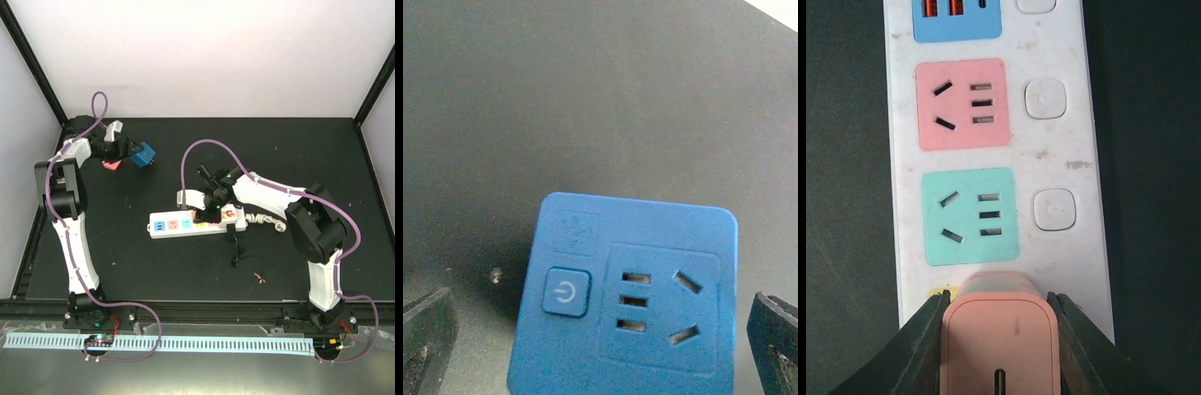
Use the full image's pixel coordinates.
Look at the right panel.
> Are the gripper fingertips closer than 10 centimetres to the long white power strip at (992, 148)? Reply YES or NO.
YES
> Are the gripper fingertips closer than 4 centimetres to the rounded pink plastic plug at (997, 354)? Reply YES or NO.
YES
